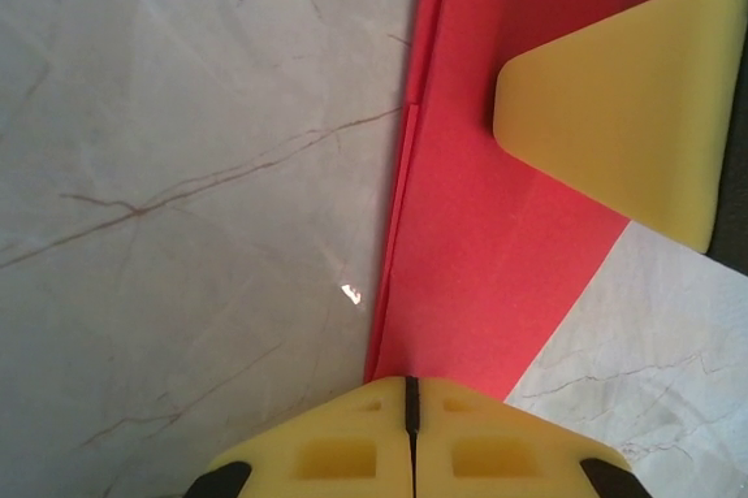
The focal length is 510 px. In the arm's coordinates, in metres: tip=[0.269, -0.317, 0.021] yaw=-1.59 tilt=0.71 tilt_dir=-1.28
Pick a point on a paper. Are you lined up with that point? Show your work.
Paper: pixel (494, 237)
Spot straight below the gripper: (401, 397)
Error right in the picture ≈ 0.021 m
Error up in the picture ≈ 0.027 m
Picture right, in the arm's axes = (cos(yaw), sin(yaw)) = (cos(-1.59), sin(-1.59)) = (-0.019, -1.000)
Picture up, in the arm's axes = (-sin(yaw), cos(yaw)) = (1.000, -0.019)
Move = error right · picture right + error up · picture up = 0.021 · (-0.019, -1.000) + 0.027 · (1.000, -0.019) = (0.027, -0.022) m
Goal = tip + move = (0.269, -0.317) + (0.027, -0.022) = (0.296, -0.339) m
Length of the move = √(0.027² + (-0.022)²) = 0.035 m
Lined up (within 0.02 m)? 0.035 ≥ 0.02, so no
